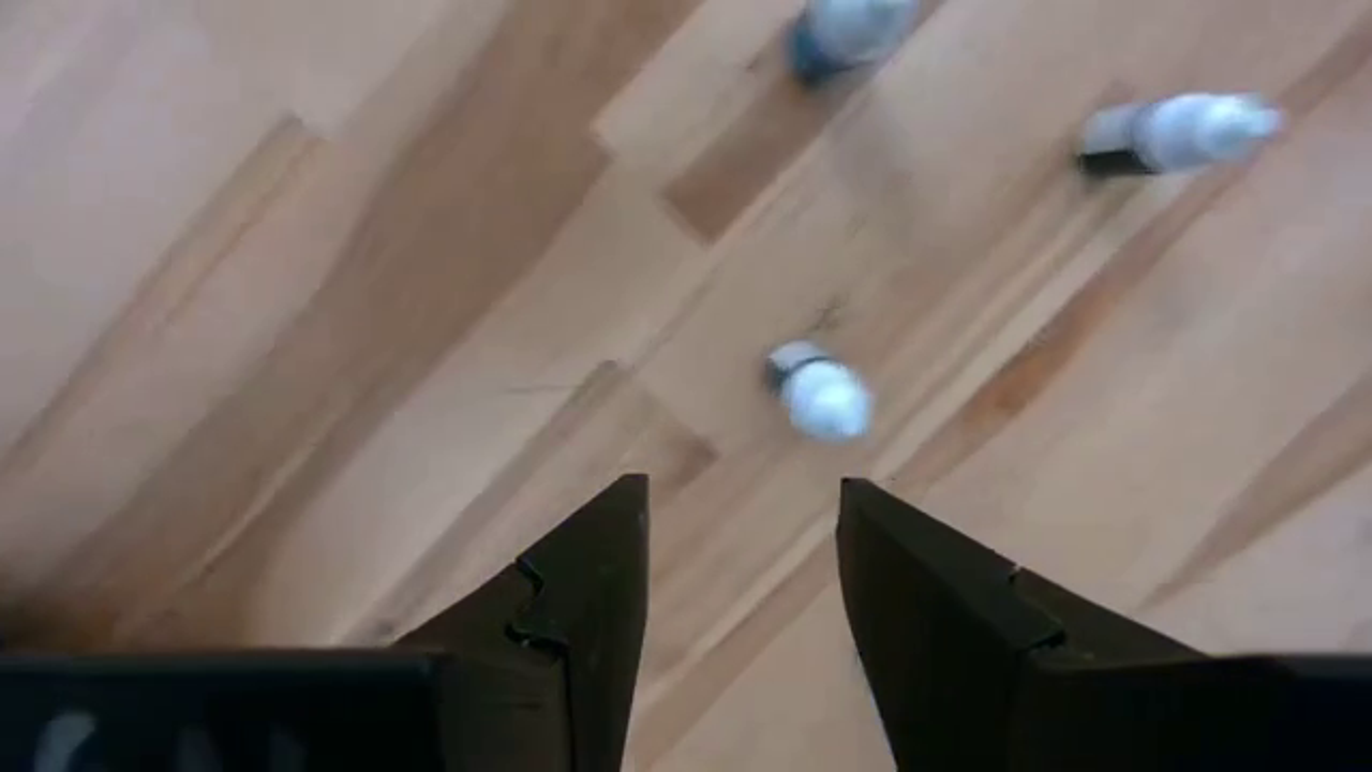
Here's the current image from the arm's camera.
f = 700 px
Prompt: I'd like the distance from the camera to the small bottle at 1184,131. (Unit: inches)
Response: 6.2 inches.

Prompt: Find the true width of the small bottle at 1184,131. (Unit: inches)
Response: 0.7 inches.

